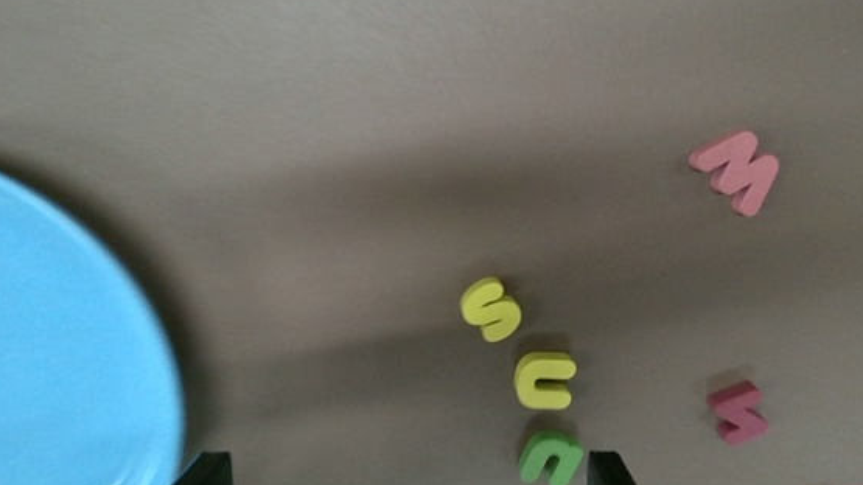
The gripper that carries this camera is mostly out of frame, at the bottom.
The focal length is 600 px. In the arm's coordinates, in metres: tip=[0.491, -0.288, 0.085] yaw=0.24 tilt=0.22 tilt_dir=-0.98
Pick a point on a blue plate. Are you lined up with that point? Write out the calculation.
Blue plate: pixel (66, 417)
Where the gripper would land: (407, 326)
Gap right in the image ≈ -0.137 m
Gap up in the image ≈ -0.028 m
Image right, in the arm's axes = (cos(yaw), sin(yaw)) = (cos(0.24), sin(0.24)) = (0.971, 0.238)
Image up, in the arm's axes = (-sin(yaw), cos(yaw)) = (-0.238, 0.971)
Move = gap right · image right + gap up · image up = -0.137 · (0.971, 0.238) + (-0.028) · (-0.238, 0.971) = (-0.126, -0.060) m
New position = tip + move = (0.491, -0.288) + (-0.126, -0.060) = (0.365, -0.348) m
Length of the move = √((-0.126)² + (-0.060)²) = 0.140 m
Lined up (within 0.02 m)? 0.140 ≥ 0.02, so no
